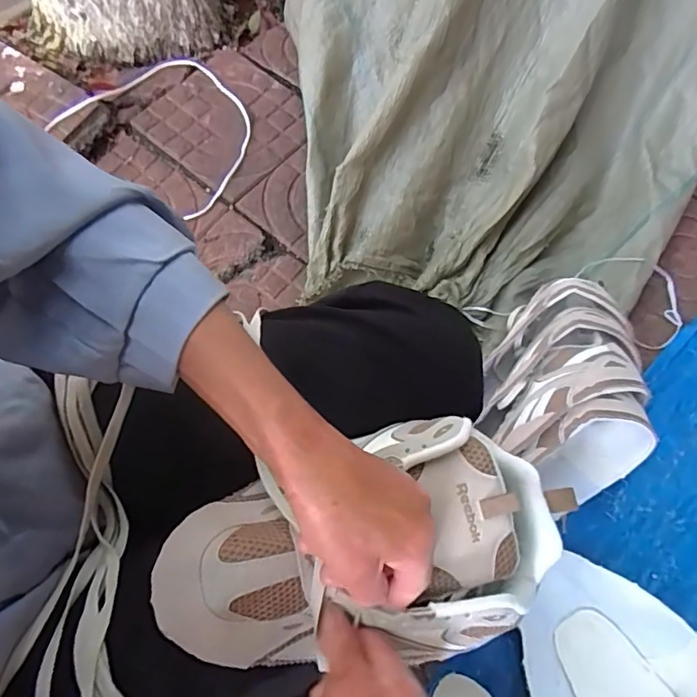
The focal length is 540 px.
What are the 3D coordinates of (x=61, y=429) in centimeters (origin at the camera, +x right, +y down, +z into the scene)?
(-19.8, 5.6, 37.5)

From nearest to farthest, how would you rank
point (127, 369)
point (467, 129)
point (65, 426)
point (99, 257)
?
point (99, 257) < point (127, 369) < point (65, 426) < point (467, 129)

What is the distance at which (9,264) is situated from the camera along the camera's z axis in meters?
0.26

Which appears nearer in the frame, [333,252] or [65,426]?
[65,426]

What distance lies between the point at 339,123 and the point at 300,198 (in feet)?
0.45

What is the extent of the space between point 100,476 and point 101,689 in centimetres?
13.0

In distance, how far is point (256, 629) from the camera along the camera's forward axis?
0.31 meters

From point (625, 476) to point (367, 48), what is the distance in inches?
27.56

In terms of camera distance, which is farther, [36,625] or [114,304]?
[36,625]

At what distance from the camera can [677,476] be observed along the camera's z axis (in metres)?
0.70

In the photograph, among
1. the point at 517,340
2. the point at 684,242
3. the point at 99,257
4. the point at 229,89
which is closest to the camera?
the point at 99,257

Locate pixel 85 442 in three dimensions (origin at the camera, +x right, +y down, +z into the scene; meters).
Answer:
(-0.182, 0.065, 0.374)

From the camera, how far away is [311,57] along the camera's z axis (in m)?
0.79

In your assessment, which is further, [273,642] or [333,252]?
[333,252]

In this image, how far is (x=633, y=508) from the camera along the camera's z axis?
68.3 centimetres

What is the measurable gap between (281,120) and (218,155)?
137 mm

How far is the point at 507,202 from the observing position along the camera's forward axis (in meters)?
0.78

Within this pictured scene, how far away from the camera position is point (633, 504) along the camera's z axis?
685mm

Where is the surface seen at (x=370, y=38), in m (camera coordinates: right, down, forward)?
(0.032, -0.458, 0.802)

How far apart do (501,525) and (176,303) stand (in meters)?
0.23

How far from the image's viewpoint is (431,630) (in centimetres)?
31.3

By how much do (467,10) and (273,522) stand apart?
0.70 meters

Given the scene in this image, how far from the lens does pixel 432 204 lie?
0.81 meters
